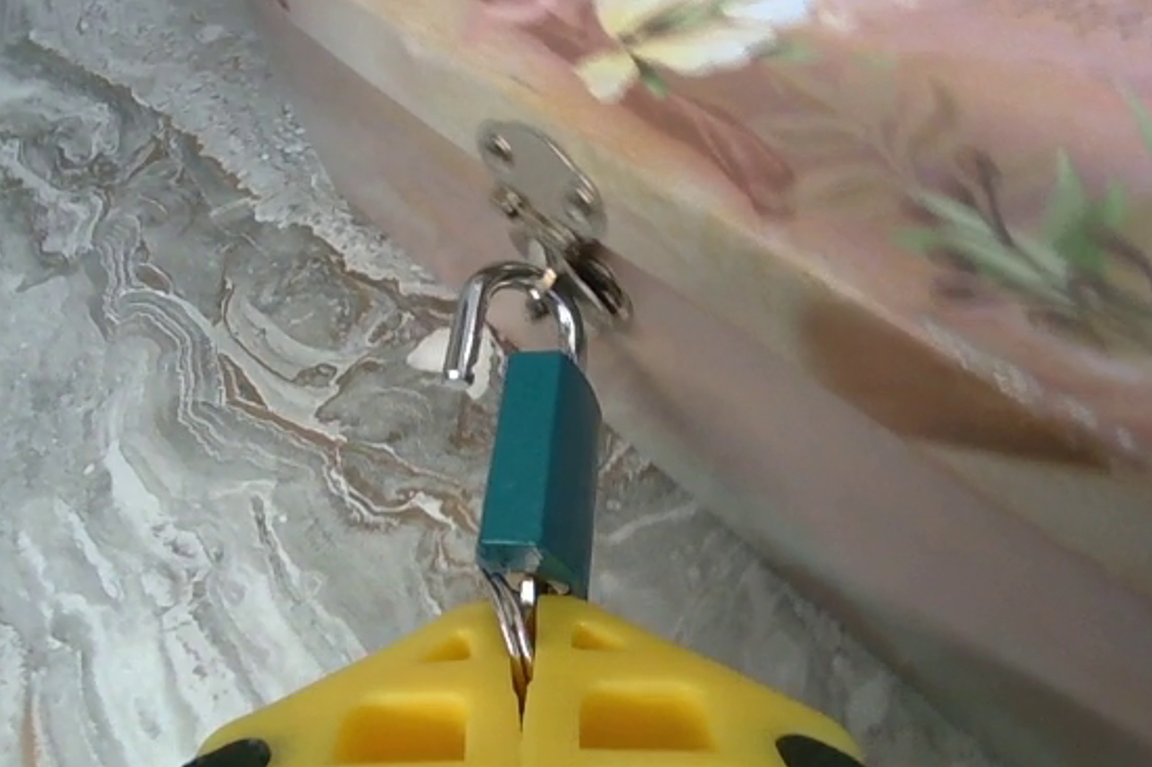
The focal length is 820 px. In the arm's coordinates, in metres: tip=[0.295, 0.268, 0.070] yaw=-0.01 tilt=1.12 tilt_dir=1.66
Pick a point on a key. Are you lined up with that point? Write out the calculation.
Key: at (511, 598)
Going straight down, the gripper lands at: (520, 648)
Gap right in the image: about 0.002 m
Gap up in the image: about 0.001 m
Image right, in the arm's axes = (cos(yaw), sin(yaw)) = (cos(-0.01), sin(-0.01)) = (1.000, -0.010)
Image up, in the arm's axes = (-sin(yaw), cos(yaw)) = (0.010, 1.000)
Move = gap right * image right + gap up * image up = 0.002 * (1.000, -0.010) + 0.001 * (0.010, 1.000) = (0.002, 0.001) m
Target = tip + move = (0.295, 0.268) + (0.002, 0.001) = (0.297, 0.269) m
Length of the move = sqrt(0.002^2 + 0.001^2) = 0.002 m
Lined up (within 0.02 m)? 0.002 < 0.02, so yes
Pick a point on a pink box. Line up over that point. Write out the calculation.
Pink box: at (843, 88)
Going straight down, the gripper lands at: (520, 648)
Gap right in the image: about 0.045 m
Gap up in the image: about 0.048 m
Image right, in the arm's axes = (cos(yaw), sin(yaw)) = (cos(-0.01), sin(-0.01)) = (1.000, -0.010)
Image up, in the arm's axes = (-sin(yaw), cos(yaw)) = (0.010, 1.000)
Move = gap right * image right + gap up * image up = 0.045 * (1.000, -0.010) + 0.048 * (0.010, 1.000) = (0.045, 0.048) m
Target = tip + move = (0.295, 0.268) + (0.045, 0.048) = (0.340, 0.316) m
Length of the move = sqrt(0.045^2 + 0.048^2) = 0.066 m
Already lined up (within 0.02 m)? 0.066 >= 0.02, so no
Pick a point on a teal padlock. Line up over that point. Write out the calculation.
Teal padlock: at (542, 458)
Going straight down, the gripper lands at: (520, 648)
Gap right in the image: about 0.007 m
Gap up in the image: about 0.014 m
Image right, in the arm's axes = (cos(yaw), sin(yaw)) = (cos(-0.01), sin(-0.01)) = (1.000, -0.010)
Image up, in the arm's axes = (-sin(yaw), cos(yaw)) = (0.010, 1.000)
Move = gap right * image right + gap up * image up = 0.007 * (1.000, -0.010) + 0.014 * (0.010, 1.000) = (0.007, 0.014) m
Target = tip + move = (0.295, 0.268) + (0.007, 0.014) = (0.302, 0.282) m
Length of the move = sqrt(0.007^2 + 0.014^2) = 0.016 m
Already lined up (within 0.02 m)? 0.016 < 0.02, so yes
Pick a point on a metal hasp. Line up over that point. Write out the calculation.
Metal hasp: at (546, 197)
Going straight down, the gripper lands at: (520, 648)
Gap right in the image: about 0.008 m
Gap up in the image: about 0.054 m
Image right, in the arm's axes = (cos(yaw), sin(yaw)) = (cos(-0.01), sin(-0.01)) = (1.000, -0.010)
Image up, in the arm's axes = (-sin(yaw), cos(yaw)) = (0.010, 1.000)
Move = gap right * image right + gap up * image up = 0.008 * (1.000, -0.010) + 0.054 * (0.010, 1.000) = (0.009, 0.054) m
Target = tip + move = (0.295, 0.268) + (0.009, 0.054) = (0.304, 0.322) m
Length of the move = sqrt(0.009^2 + 0.054^2) = 0.055 m
Already lined up (within 0.02 m)? 0.055 >= 0.02, so no
